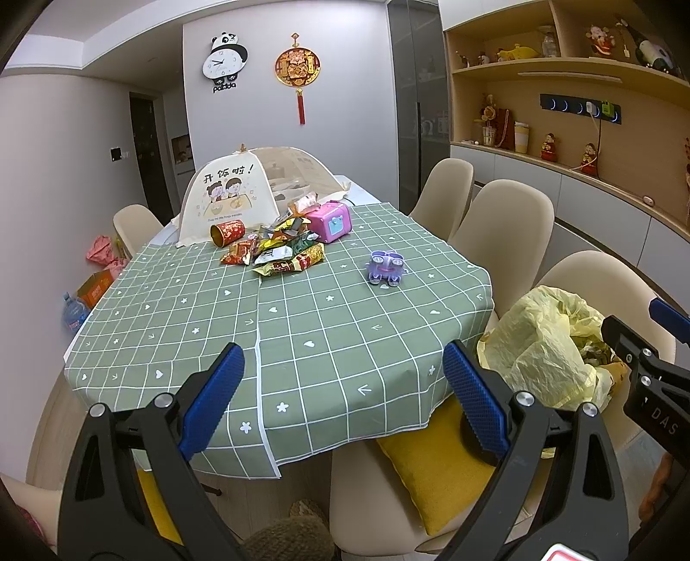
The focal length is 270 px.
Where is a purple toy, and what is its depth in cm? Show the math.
Position in the image: (386, 269)
Endpoints: (366, 267), (404, 269)
Apparent span = √((404 − 366)² + (269 − 267)²) = 38 px
Actual span ≈ 6.8 cm
Distance = focal length × actual span / apparent span = 270 × 6.8 / 38 = 48.3 cm
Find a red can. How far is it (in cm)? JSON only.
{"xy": [227, 232], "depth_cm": 66.5}
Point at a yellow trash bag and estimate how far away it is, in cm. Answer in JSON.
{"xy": [548, 345], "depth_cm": 23.1}
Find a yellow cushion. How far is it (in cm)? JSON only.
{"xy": [436, 466], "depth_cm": 36.6}
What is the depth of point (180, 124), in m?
3.216
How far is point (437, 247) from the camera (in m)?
0.589
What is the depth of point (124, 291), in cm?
51.8
